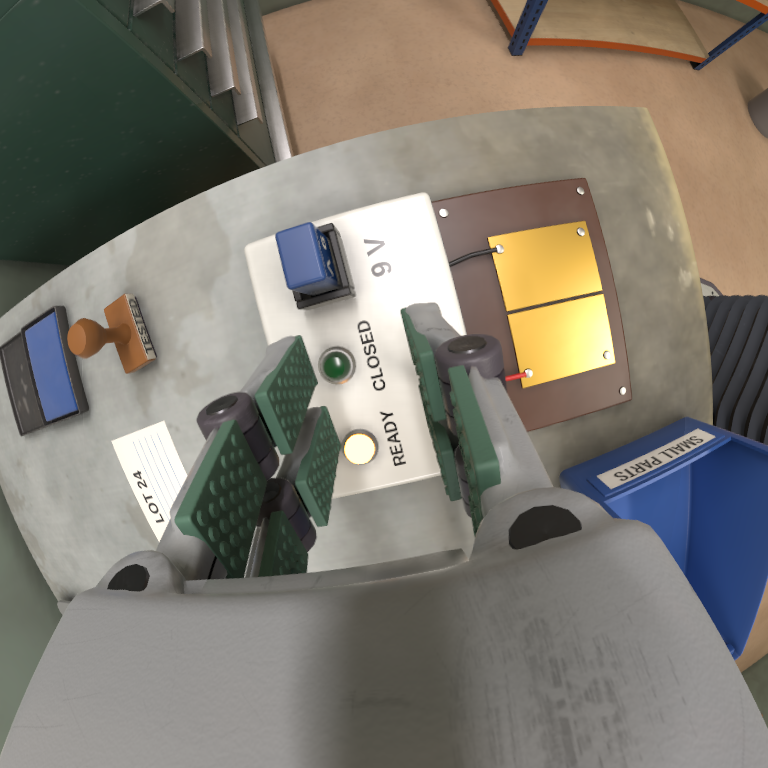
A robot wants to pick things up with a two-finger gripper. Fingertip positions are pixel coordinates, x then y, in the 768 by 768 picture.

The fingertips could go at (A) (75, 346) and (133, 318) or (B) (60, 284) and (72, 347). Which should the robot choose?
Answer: A

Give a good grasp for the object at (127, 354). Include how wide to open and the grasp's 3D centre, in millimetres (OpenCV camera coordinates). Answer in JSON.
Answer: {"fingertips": [[92, 313], [107, 363]], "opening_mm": 42, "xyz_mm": [-219, -35, 238]}

